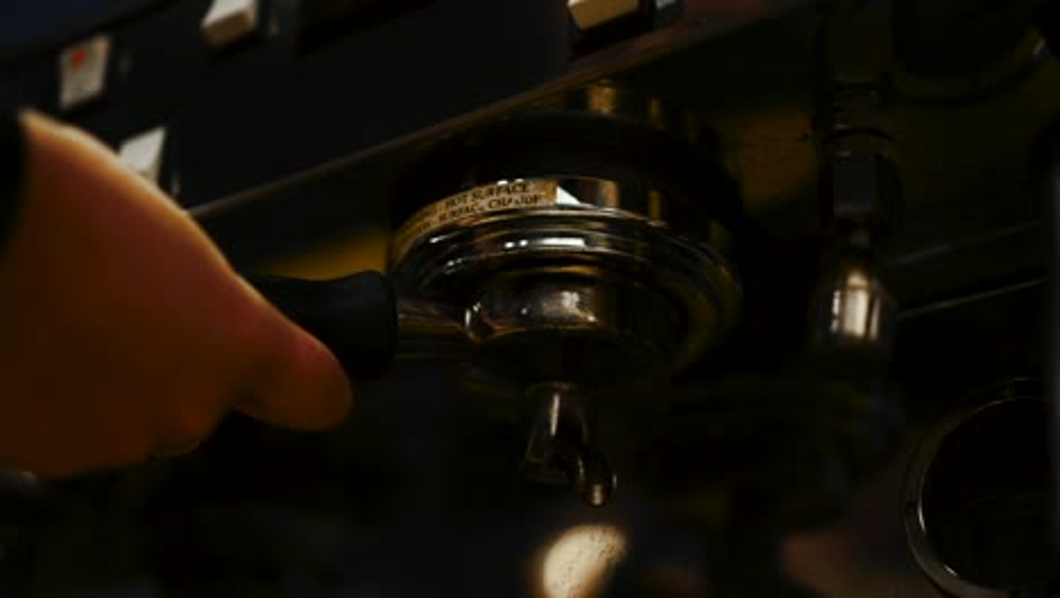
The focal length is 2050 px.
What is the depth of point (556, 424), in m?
0.566
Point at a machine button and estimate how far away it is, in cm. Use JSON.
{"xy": [82, 71], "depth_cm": 63.5}
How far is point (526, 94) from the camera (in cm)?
51.6
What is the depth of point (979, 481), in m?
0.558
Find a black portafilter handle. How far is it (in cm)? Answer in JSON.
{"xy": [343, 315], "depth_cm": 49.3}
